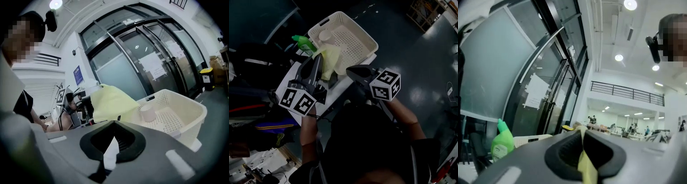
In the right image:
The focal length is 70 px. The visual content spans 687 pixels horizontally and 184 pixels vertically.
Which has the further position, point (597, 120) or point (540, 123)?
point (597, 120)

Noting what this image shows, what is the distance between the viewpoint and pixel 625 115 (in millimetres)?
4174

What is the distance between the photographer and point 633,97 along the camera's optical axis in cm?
339.3

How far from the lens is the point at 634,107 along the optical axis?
3.181 meters

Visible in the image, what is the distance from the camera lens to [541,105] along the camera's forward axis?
53.54 inches

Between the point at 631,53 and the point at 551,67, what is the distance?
4756 mm

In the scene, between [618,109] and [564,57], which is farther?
[618,109]

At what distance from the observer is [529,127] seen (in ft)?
3.712

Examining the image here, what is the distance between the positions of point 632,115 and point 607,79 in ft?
11.781

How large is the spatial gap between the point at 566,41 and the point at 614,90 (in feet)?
13.323

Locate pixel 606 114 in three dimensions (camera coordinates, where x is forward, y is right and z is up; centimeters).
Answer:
(467.9, 265.5, -175.4)

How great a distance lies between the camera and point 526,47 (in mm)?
865

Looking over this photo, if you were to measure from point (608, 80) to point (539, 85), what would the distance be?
4.598m

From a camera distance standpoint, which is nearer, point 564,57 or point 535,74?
point 535,74

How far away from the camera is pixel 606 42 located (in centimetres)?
321.2

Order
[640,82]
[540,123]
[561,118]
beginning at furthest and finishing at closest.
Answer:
[640,82]
[561,118]
[540,123]

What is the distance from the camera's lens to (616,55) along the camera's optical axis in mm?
3469

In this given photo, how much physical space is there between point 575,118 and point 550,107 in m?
1.780

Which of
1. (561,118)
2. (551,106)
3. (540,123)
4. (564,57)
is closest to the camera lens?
(540,123)

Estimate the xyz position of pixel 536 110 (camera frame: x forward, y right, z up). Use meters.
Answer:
(1.259, -0.734, -0.364)

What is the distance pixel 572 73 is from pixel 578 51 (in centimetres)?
141.2

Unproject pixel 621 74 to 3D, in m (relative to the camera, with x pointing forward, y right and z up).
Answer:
(4.301, 3.785, 1.450)

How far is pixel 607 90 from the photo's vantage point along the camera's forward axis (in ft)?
13.800
